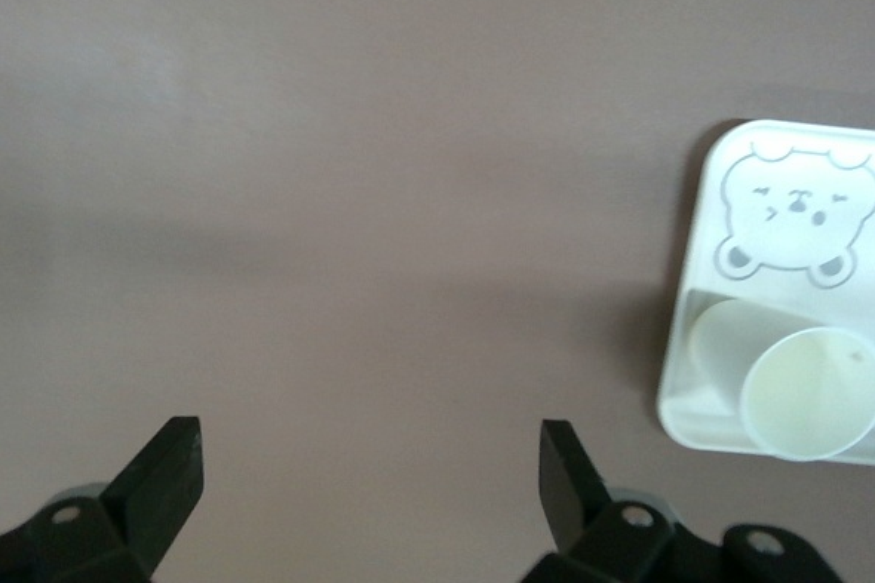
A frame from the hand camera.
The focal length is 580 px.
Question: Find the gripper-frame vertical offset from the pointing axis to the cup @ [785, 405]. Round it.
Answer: You'd move 0.05 m down.

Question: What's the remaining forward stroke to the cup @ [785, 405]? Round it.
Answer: About 0.16 m, forward only.

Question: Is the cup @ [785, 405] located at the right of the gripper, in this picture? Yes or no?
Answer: yes

